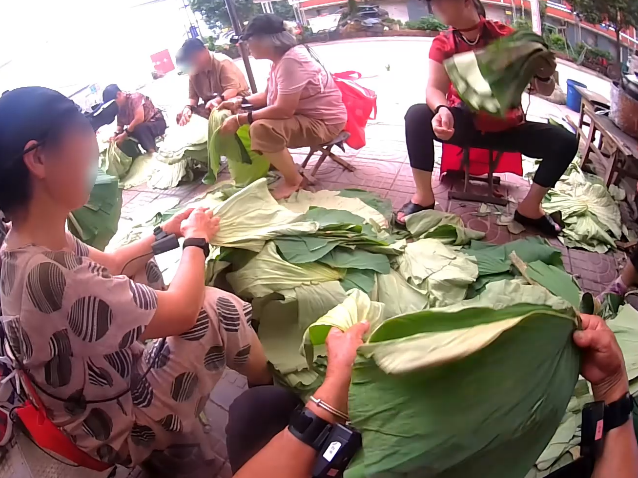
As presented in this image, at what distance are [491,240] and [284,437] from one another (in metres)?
1.099

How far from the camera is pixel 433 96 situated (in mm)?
955

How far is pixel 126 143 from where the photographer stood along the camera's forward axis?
211.2cm

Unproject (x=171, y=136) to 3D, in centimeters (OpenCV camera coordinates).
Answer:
(-93.6, -67.9, 168.5)

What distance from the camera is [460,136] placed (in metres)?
1.207

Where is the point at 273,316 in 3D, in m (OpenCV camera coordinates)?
(-0.115, 0.197, 0.742)

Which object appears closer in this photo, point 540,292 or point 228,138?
point 540,292

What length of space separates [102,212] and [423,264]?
130.3 centimetres

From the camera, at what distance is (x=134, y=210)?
173.4 cm

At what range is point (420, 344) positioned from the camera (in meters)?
0.236

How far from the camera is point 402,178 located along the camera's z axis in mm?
1500

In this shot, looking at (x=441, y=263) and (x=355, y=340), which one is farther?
(x=441, y=263)

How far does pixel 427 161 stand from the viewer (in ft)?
3.668

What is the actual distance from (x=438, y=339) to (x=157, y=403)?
1.662 ft

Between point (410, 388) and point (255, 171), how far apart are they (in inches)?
57.71

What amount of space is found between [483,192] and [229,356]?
4.355 feet

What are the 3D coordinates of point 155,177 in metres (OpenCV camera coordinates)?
(-1.231, -0.490, 2.004)

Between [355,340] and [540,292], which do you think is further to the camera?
[540,292]

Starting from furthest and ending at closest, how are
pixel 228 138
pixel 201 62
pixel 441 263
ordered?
pixel 201 62, pixel 228 138, pixel 441 263

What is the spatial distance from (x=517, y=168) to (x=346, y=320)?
4.395 feet

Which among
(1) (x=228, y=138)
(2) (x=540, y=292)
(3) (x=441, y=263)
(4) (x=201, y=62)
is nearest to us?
(2) (x=540, y=292)

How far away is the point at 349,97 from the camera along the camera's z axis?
1445 mm

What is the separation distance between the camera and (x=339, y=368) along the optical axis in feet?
1.092
